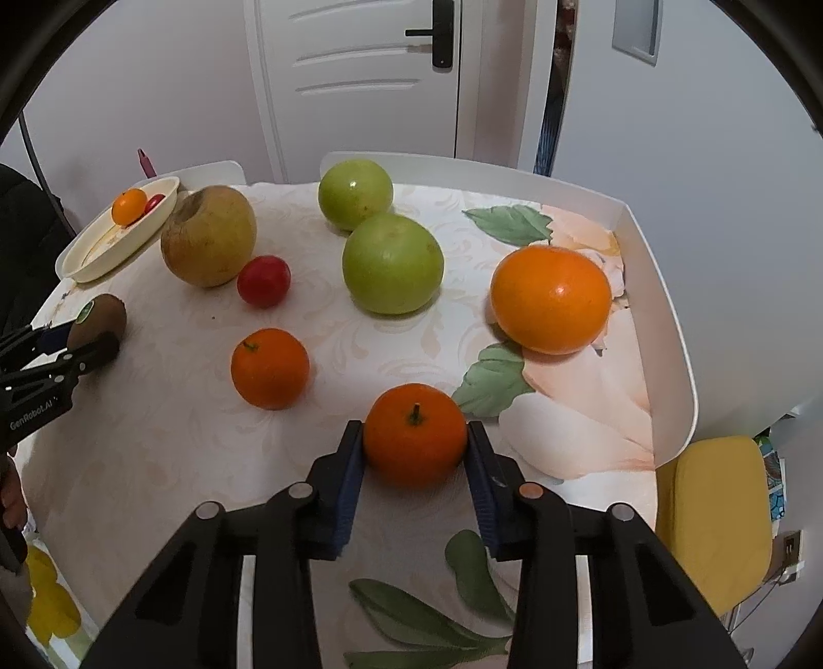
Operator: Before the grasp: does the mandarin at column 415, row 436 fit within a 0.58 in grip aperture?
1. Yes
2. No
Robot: 2. No
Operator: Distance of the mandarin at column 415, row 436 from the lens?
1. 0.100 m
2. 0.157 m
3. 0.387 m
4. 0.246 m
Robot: 1. 0.100 m
